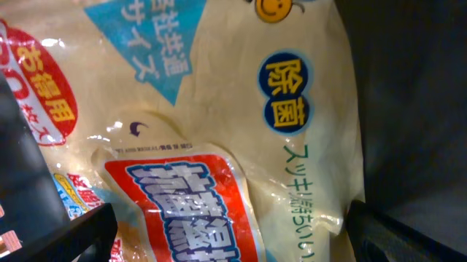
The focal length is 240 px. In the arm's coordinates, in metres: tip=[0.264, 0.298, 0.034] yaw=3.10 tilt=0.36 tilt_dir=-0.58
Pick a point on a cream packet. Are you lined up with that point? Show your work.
Cream packet: at (220, 109)
Going straight down, the gripper lands at: (232, 215)
Offset right in the image: about -0.001 m
Offset up in the image: about 0.045 m
Image right, in the arm's axes = (cos(yaw), sin(yaw)) = (cos(3.10), sin(3.10)) = (-0.999, 0.042)
Image up, in the arm's axes = (-sin(yaw), cos(yaw)) = (-0.042, -0.999)
Move = offset right * image right + offset up * image up = -0.001 * (-0.999, 0.042) + 0.045 * (-0.042, -0.999) = (-0.001, -0.045) m
Goal = tip + move = (0.264, 0.298) + (-0.001, -0.045) = (0.263, 0.253) m
Length of the move = sqrt((-0.001)^2 + (-0.045)^2) = 0.045 m
Lined up (within 0.02 m)? 0.045 >= 0.02, so no
